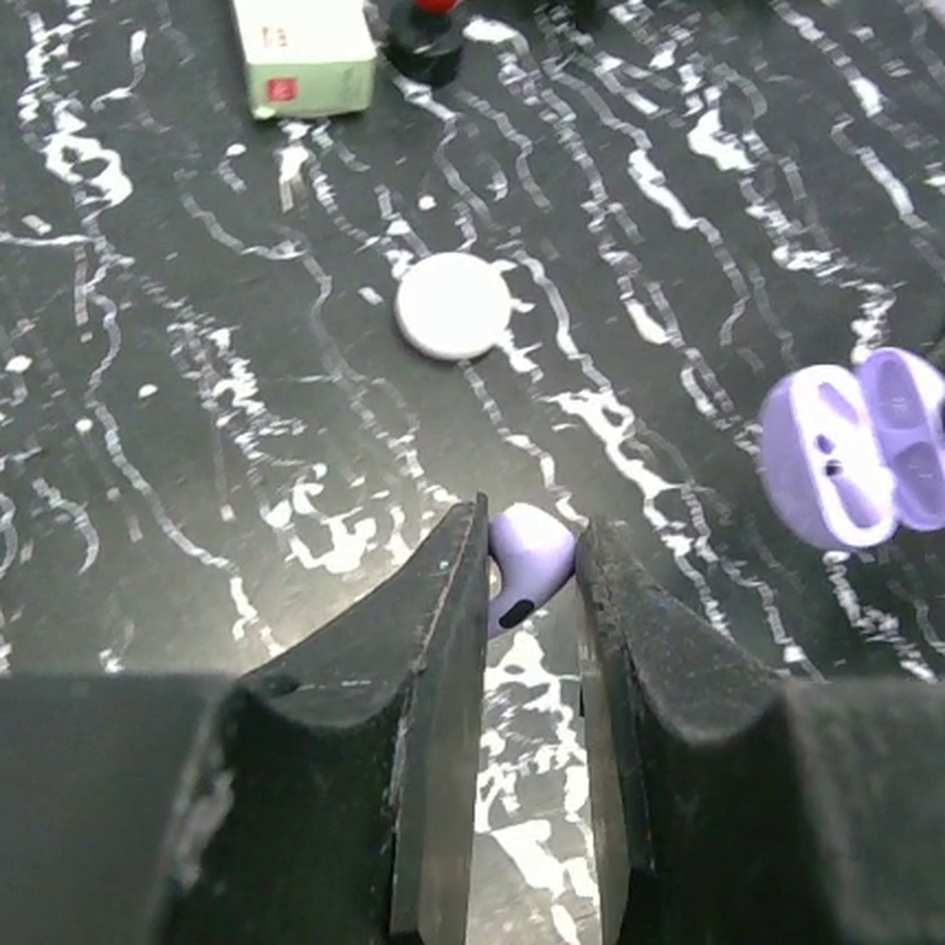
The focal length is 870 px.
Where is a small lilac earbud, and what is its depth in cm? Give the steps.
Position in the image: (530, 543)
Edge pixels: (532, 506), (532, 612)
Apparent size = 612 - 506 = 106 px
Real size ≈ 1.8 cm
Depth = focal length × real size / apparent size = 870 × 1.8 / 106 = 14.8 cm
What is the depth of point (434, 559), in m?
0.12
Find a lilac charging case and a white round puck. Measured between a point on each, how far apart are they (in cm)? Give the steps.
Lilac charging case: at (853, 445), depth ≈ 22.0 cm
White round puck: at (453, 297), depth ≈ 38.0 cm
Offset in the image plane ≈ 13.3 cm
Depth offset = 38.0 - 22.0 = 16.0 cm
Distance = √(offset in the image plane² + depth offset²) = √(13.3² + 16.0²) = 20.8 cm
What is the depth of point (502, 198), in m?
0.43
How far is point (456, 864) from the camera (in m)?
0.10
